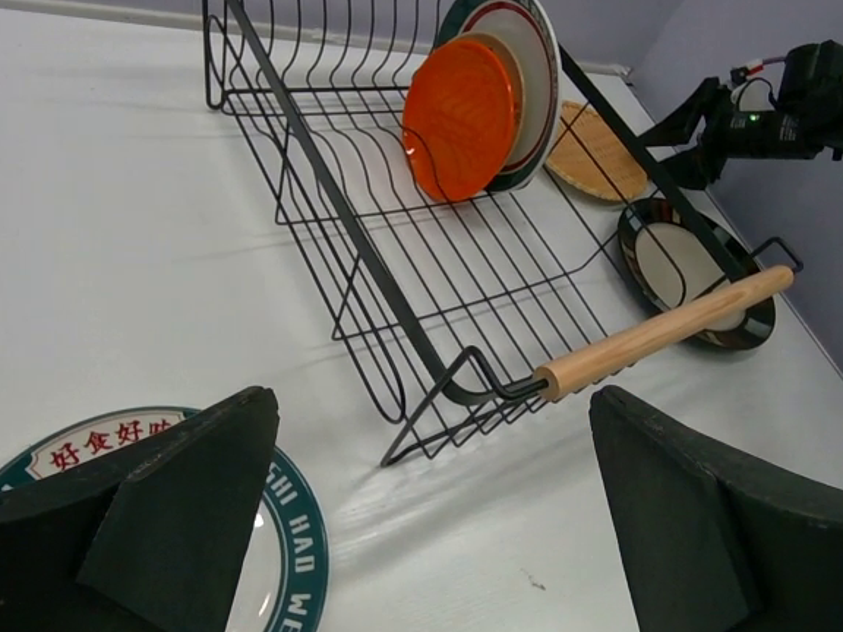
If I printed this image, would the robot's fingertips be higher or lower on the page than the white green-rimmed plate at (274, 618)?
higher
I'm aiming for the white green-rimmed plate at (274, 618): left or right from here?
left
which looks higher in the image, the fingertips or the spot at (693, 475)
the fingertips
